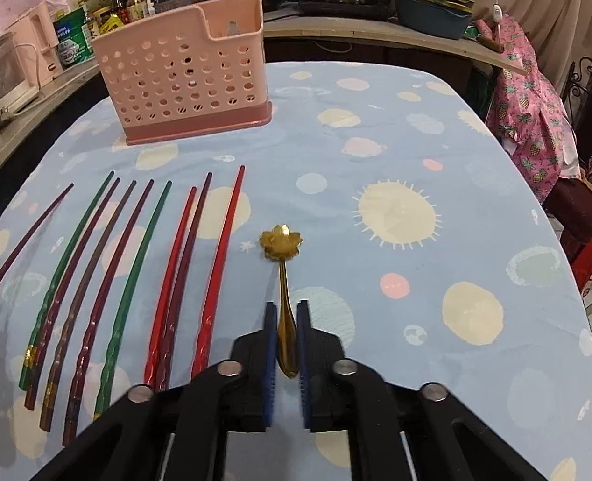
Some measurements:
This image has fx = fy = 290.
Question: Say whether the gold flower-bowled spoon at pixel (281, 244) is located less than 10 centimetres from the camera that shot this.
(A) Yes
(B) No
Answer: (B) No

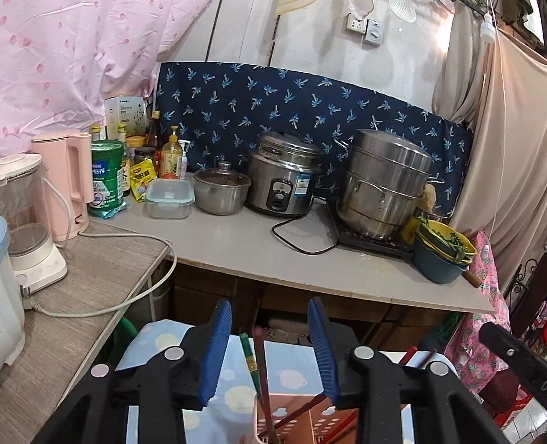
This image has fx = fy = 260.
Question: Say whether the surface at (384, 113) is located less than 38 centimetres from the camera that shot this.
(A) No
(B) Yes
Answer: (A) No

